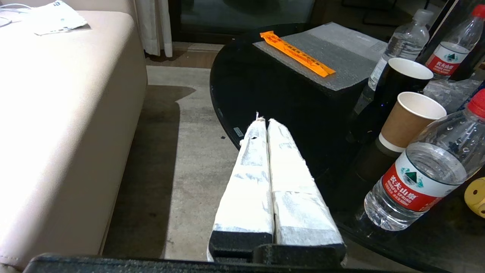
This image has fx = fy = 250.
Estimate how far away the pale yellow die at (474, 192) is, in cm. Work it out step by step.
Physical size: about 5.1 cm
Edges: (474, 180), (474, 212)
Size in the image = 212 - 180 = 32 px
Distance = focal length * physical size / size in the image = 250 * 5.1 / 32 = 39.8 cm
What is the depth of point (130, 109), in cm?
74.2
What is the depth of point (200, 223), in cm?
78.4
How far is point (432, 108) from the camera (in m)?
0.439
